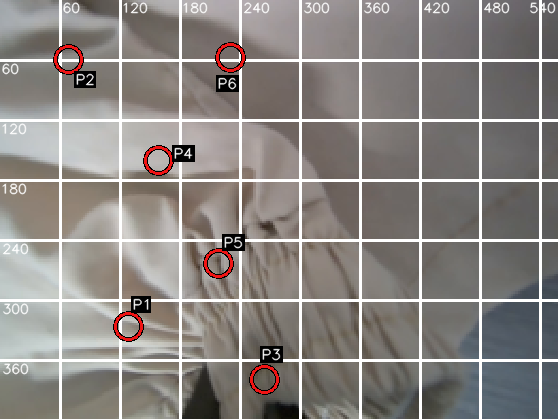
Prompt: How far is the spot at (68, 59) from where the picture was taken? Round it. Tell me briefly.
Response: Estimated at 2 inches.

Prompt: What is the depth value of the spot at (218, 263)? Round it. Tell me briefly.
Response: About 3 inches from the camera.

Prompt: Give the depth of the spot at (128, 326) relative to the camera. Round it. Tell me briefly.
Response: Estimated at 3 inches.

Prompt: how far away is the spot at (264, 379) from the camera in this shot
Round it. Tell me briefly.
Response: 3 inches or so.

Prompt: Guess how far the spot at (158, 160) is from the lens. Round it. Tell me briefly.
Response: Close to 3 inches.

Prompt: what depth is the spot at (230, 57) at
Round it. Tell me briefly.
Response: 3 inches, roughly.

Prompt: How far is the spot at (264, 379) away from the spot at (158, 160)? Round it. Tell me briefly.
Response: About 3 inches.

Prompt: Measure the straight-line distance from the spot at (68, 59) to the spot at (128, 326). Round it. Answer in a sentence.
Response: I get 3 inches.

